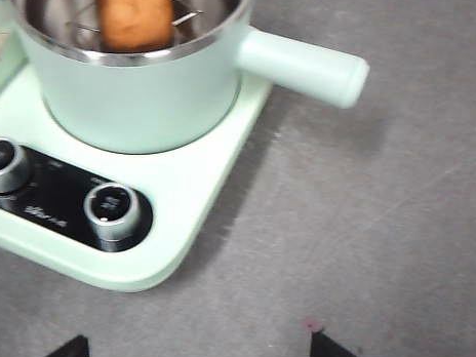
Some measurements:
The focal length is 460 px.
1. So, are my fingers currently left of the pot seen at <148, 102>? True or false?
false
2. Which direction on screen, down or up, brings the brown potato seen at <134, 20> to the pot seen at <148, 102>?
down
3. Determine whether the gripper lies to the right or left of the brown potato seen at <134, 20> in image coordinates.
right
